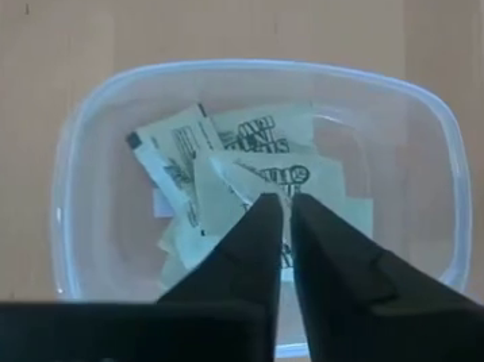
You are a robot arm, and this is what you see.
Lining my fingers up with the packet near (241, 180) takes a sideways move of 12 mm left.
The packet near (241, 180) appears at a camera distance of 165 mm.
